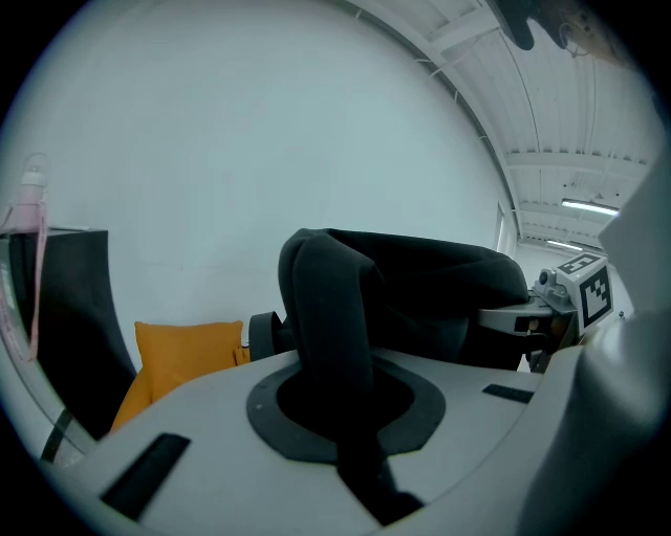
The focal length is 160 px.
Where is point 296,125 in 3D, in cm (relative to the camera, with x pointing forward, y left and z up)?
(45.7, 15.0, 52.8)

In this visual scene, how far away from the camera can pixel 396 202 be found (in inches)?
29.15

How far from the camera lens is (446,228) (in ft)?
3.29

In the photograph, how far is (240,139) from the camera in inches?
15.44

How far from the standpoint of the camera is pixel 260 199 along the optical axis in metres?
0.48

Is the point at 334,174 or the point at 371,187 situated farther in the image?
the point at 371,187

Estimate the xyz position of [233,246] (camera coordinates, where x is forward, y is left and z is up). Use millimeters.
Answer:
(471, 345, 72)

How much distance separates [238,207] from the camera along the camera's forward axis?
45.1cm

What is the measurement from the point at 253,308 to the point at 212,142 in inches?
23.49

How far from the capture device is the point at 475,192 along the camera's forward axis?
1.21 meters

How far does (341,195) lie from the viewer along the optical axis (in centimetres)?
60.4

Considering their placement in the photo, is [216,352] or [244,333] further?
[244,333]

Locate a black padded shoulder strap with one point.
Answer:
[330, 314]

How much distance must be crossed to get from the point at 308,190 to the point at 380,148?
0.43 metres

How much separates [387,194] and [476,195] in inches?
53.35

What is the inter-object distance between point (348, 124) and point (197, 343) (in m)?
0.99

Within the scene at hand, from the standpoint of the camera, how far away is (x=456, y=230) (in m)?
1.09

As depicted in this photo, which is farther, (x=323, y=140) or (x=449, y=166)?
(x=449, y=166)
